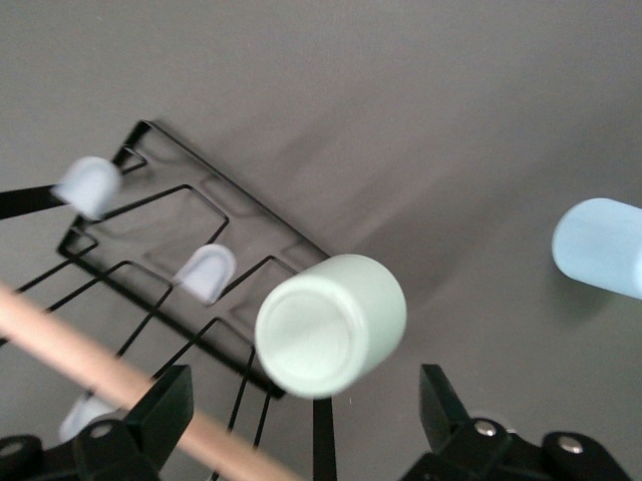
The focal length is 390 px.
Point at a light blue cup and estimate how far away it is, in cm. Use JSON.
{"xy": [600, 247], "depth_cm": 29.4}
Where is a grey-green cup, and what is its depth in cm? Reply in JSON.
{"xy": [331, 325], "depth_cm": 17.0}
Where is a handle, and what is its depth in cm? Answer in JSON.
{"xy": [120, 387], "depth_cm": 15.6}
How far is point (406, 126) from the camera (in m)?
0.31
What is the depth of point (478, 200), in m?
0.33
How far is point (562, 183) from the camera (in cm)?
33.0
